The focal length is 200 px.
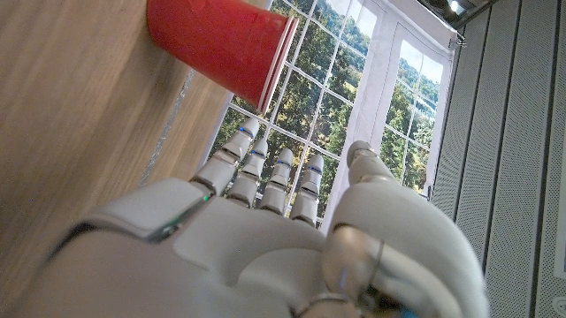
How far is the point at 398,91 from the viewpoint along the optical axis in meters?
0.80

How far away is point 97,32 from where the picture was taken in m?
0.14

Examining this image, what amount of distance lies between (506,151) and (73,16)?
74.31 inches

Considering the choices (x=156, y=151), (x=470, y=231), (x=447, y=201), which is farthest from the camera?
(x=447, y=201)

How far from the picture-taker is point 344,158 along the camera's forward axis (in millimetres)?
682

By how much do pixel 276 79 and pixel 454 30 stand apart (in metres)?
1.24

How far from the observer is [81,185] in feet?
0.58

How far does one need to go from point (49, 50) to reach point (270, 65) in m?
0.14

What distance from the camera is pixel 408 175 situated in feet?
2.50

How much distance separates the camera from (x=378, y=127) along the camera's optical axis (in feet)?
2.44

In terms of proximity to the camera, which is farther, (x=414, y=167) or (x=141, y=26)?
(x=414, y=167)

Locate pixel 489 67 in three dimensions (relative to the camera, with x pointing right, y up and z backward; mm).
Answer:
(1606, 721, -1566)

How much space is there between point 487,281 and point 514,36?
1.65m

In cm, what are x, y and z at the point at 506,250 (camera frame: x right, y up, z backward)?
(118.3, -42.0, -106.6)

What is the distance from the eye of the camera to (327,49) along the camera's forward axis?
71.2cm

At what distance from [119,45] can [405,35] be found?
1040 millimetres

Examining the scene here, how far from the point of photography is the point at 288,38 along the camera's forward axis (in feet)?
0.59

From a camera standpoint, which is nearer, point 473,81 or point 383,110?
point 383,110

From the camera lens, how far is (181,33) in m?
0.18

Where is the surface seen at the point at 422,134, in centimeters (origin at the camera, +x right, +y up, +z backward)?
(55.6, 11.9, -81.0)

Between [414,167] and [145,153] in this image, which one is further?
[414,167]

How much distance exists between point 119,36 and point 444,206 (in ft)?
6.17

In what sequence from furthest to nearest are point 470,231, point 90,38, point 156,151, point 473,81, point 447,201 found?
1. point 473,81
2. point 447,201
3. point 470,231
4. point 156,151
5. point 90,38
